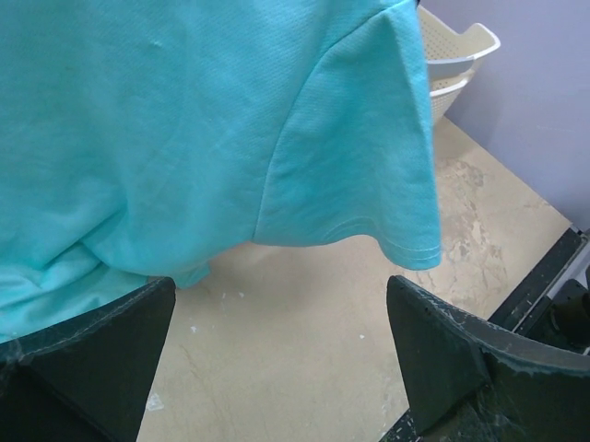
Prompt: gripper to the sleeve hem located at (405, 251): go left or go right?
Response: Right.

